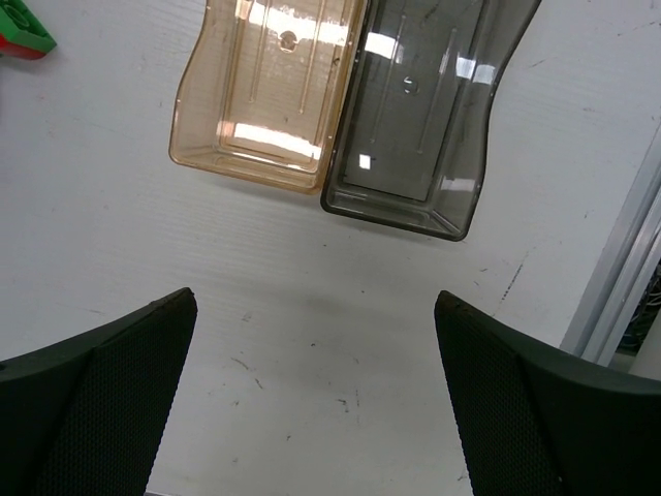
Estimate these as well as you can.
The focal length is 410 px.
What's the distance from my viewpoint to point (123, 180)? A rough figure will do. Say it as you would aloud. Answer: twenty-seven centimetres
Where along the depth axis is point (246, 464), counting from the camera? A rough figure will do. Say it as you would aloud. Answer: thirty-four centimetres
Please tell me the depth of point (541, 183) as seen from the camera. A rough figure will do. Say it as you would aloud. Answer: twenty-seven centimetres
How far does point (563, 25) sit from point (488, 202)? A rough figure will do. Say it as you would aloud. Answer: twelve centimetres
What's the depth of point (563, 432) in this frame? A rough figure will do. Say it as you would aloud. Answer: seven centimetres
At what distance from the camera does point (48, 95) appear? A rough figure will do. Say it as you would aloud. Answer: twenty-six centimetres
